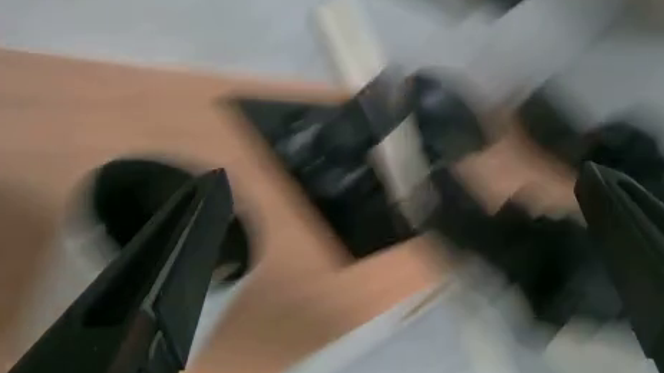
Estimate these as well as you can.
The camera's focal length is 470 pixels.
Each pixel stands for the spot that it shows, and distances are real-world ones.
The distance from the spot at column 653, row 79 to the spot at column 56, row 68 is 1.70 metres.
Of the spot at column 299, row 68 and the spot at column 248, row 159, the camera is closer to the spot at column 248, row 159.
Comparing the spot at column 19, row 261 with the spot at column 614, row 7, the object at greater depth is the spot at column 614, row 7.
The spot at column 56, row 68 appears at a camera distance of 0.70 metres.
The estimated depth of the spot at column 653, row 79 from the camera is 1.52 metres.
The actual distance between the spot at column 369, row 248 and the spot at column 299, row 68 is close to 0.52 metres.
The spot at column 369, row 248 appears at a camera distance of 0.85 metres.
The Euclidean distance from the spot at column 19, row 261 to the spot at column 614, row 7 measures 1.79 metres.
